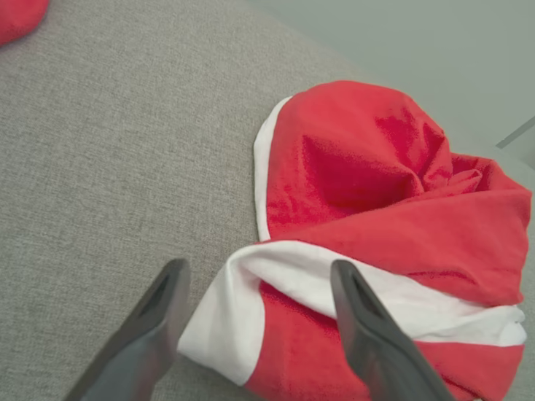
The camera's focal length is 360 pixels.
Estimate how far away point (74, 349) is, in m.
0.138
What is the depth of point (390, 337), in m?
0.075
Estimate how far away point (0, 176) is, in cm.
14.6
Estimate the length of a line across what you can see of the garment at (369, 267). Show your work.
True size: about 14.7 cm
Edges: (256, 225), (521, 324)
Size in pixels = sqrt((521 - 256)^2 + (324 - 225)^2) = 283 px
